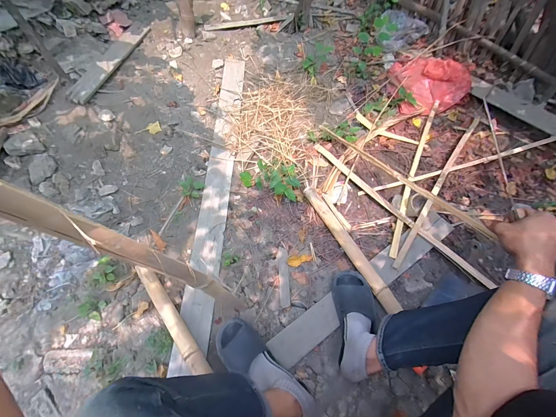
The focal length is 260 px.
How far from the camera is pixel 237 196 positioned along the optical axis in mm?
1085

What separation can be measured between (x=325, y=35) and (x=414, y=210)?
117.2 centimetres

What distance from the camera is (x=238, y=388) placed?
0.561 meters

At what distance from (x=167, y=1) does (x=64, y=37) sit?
1.811 ft

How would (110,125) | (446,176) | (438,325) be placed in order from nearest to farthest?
1. (438,325)
2. (446,176)
3. (110,125)

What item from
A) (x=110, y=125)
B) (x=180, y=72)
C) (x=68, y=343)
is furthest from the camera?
(x=180, y=72)

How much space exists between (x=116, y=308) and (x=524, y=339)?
3.319ft

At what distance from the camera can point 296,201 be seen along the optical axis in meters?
1.067

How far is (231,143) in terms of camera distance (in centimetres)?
119.0

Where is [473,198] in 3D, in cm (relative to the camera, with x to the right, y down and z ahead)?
(74.7, -3.8, 100.9)

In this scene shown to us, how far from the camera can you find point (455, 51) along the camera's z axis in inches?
53.66

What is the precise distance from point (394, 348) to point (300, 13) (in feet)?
5.370

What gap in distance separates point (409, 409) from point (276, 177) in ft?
2.765

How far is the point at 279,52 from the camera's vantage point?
4.751 ft

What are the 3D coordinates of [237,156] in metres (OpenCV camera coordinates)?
(-0.180, -0.230, 1.163)

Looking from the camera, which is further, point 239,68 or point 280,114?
point 239,68

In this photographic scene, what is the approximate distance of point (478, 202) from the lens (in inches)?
39.82

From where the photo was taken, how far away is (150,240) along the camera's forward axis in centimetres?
99.2

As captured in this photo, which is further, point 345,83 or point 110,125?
point 345,83

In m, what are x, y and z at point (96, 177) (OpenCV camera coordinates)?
(-0.757, -0.128, 1.096)

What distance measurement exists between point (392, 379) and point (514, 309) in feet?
1.563

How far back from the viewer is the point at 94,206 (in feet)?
3.386

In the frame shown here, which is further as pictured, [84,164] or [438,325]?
[84,164]
